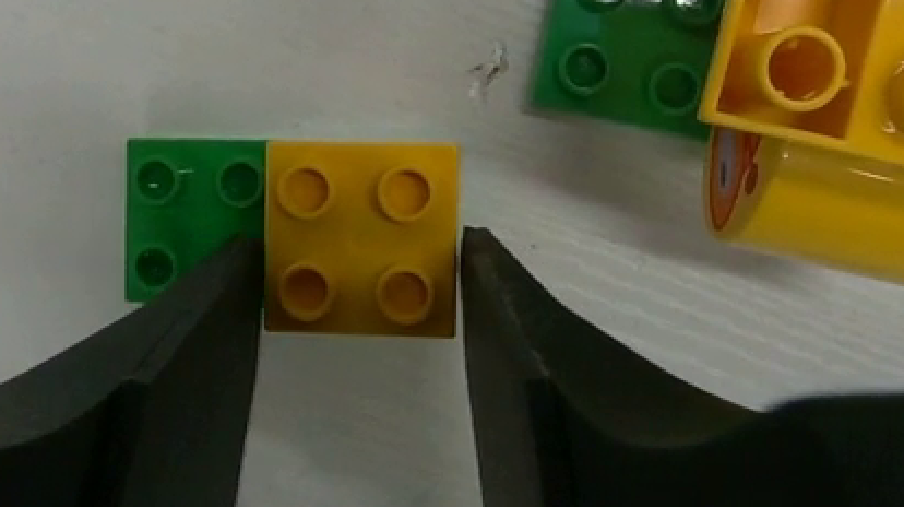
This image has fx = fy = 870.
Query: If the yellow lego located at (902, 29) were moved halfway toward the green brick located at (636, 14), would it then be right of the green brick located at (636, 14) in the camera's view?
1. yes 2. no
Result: 1
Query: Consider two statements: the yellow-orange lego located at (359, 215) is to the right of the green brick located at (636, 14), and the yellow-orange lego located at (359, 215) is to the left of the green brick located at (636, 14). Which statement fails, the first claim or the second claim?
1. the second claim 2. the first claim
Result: 2
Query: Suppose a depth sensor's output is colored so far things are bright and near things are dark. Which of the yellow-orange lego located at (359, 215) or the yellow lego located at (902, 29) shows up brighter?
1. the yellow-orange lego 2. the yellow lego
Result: 1
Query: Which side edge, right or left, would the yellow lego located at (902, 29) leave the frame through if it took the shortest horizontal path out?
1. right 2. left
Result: 1
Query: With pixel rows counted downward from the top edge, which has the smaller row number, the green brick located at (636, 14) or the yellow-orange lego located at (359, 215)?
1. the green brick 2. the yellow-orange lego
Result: 1
